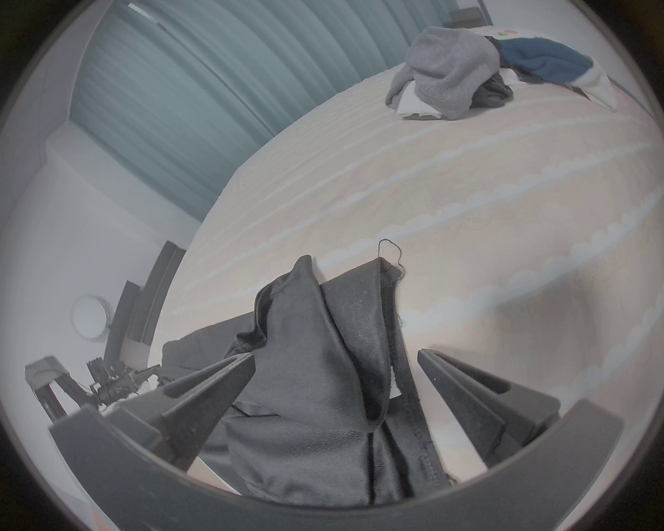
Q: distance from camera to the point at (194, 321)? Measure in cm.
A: The point at (194, 321) lies at roughly 33.4 centimeters from the camera.
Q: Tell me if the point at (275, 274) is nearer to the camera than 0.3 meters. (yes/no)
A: yes
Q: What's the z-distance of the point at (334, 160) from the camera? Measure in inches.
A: The point at (334, 160) appears at a camera distance of 11.5 inches.
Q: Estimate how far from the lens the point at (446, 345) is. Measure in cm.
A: The camera is separated from the point at (446, 345) by 9.6 centimeters.
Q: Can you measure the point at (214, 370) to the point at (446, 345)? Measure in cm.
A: Measured point to point, the point at (214, 370) and the point at (446, 345) are 12.8 centimeters apart.
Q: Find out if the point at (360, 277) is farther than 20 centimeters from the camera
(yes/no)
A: no
